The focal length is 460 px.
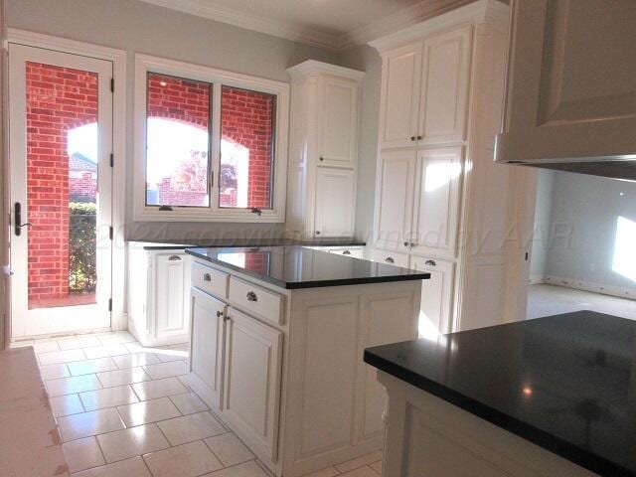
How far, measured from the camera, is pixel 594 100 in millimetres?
682

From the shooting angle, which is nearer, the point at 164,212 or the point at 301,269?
the point at 301,269

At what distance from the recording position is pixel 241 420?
2.25 metres

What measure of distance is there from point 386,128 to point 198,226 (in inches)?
76.2

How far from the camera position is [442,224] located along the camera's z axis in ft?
11.2

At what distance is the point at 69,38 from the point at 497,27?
320 centimetres

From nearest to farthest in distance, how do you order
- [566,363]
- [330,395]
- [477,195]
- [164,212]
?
[566,363] → [330,395] → [477,195] → [164,212]

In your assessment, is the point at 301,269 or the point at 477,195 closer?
the point at 301,269

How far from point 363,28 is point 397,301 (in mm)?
3345

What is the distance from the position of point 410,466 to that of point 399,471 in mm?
33

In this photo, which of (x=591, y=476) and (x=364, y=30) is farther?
(x=364, y=30)

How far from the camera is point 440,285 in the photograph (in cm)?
341

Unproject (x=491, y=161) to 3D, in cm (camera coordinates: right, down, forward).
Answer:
(122, -54, 326)

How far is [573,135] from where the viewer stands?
705 millimetres

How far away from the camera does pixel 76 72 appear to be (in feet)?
12.2

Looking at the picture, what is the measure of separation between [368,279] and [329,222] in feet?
8.72

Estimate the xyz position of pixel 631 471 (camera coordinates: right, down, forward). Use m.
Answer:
(0.43, 0.32, 0.64)

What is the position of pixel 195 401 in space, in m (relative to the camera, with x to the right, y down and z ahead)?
(-0.73, 0.97, 2.75)

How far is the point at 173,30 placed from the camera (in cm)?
406

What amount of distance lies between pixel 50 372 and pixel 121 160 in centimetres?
177

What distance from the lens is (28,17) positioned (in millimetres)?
3467

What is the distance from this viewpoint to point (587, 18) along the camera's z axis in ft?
2.28

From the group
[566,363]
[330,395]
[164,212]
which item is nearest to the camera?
[566,363]
